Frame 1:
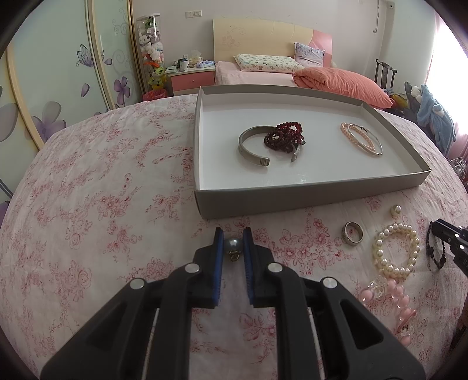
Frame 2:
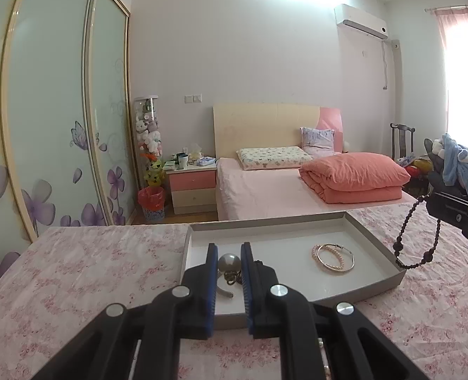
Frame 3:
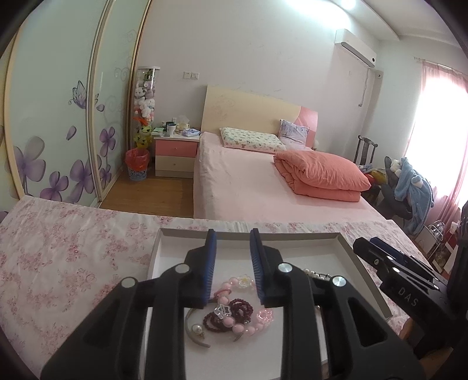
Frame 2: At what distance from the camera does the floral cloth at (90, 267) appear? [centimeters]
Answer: about 31 cm
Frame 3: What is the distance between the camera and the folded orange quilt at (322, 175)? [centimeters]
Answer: about 108 cm
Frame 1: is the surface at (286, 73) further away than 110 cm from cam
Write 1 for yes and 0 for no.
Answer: 1
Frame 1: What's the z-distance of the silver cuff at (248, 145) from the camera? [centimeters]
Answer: about 20 cm
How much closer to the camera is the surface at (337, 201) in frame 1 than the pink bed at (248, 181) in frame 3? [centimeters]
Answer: 104 cm
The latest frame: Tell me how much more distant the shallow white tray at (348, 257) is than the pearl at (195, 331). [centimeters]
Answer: about 12 cm
